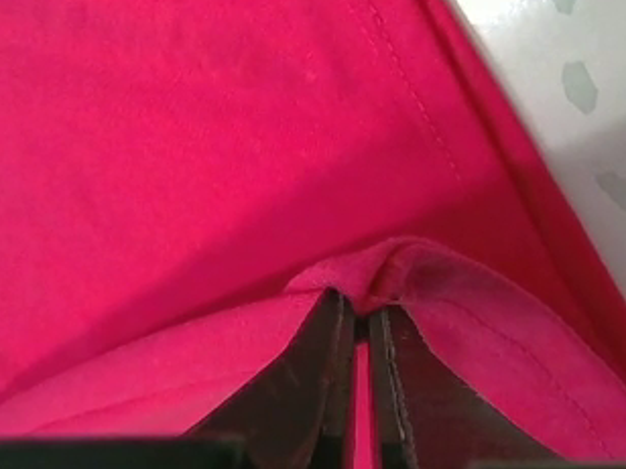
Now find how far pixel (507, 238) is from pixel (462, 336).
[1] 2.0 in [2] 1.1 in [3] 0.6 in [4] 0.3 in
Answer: 2
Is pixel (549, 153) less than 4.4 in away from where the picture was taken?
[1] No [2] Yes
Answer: 1
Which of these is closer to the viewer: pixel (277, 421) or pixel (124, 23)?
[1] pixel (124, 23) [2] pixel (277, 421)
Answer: 2
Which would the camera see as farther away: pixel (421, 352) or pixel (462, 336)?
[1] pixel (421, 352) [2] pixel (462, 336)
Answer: 2
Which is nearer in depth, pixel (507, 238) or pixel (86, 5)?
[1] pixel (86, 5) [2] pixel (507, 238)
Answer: 2
